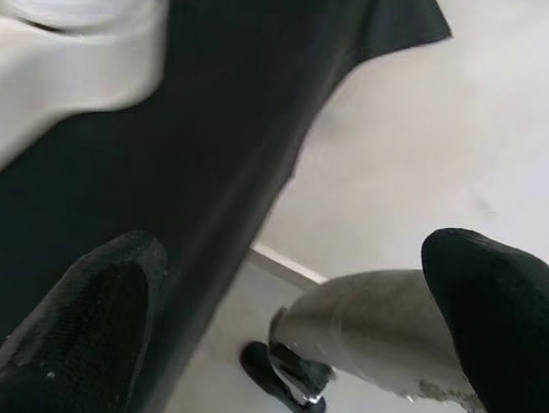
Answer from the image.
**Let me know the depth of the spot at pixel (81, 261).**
Looks like 8.1 cm.

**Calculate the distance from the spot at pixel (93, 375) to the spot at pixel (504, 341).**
Just about 6.9 cm.

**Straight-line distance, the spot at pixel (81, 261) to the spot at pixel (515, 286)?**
That's roughly 8.0 cm.

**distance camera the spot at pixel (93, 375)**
The camera is 6.5 cm from the spot at pixel (93, 375).

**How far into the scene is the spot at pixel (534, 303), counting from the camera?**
The depth is 7.0 cm.

